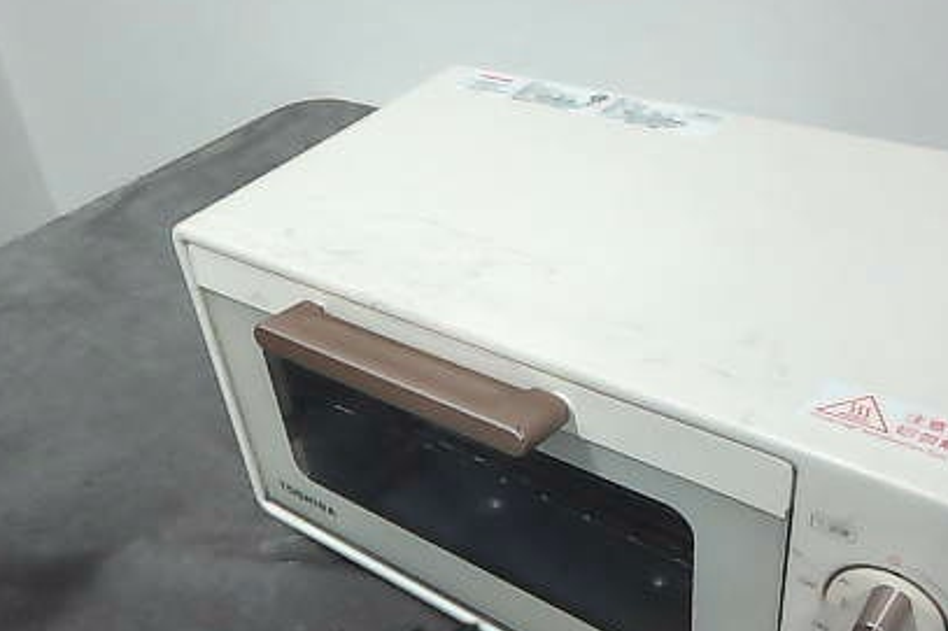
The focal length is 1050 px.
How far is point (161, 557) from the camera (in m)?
0.593
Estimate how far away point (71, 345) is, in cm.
78.1
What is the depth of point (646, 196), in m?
0.443
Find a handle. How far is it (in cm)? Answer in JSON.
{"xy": [504, 415], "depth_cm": 36.0}
